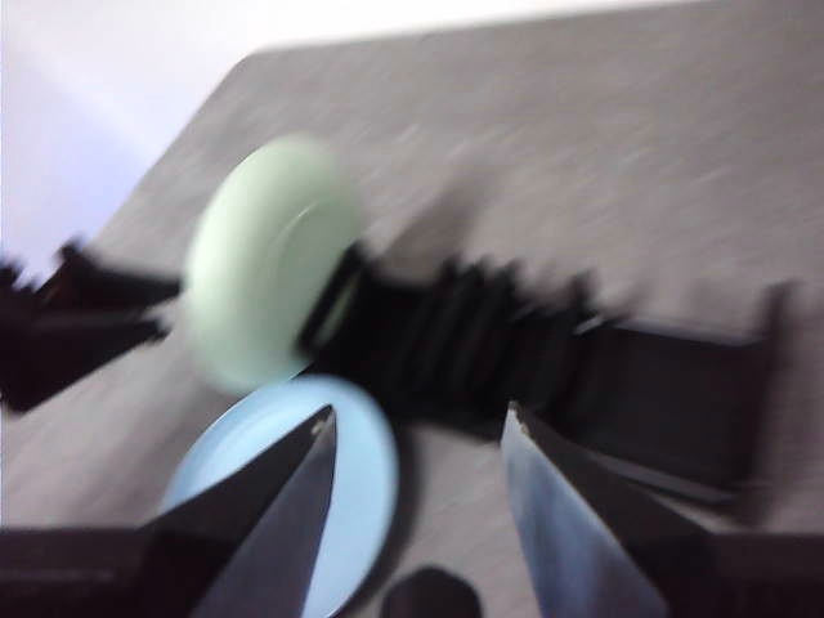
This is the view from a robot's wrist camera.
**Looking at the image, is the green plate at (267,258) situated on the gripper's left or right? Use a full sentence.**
From the hand's current position, the green plate at (267,258) is to the left.

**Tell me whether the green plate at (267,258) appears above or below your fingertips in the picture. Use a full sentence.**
The green plate at (267,258) appears above the fingertips in the picture.

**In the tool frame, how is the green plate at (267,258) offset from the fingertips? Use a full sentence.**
The TCP reaches the green plate at (267,258) after a tool-frame translation of 100 millimetres left, 33 millimetres down and 255 millimetres forward.

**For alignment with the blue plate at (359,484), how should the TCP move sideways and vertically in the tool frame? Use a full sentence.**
For the TCP to aim directly at the blue plate at (359,484), the required in-plane correction is 46 millimetres left and 204 millimetres down.

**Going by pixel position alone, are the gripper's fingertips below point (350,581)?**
No.

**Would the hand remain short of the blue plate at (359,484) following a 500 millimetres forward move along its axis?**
no

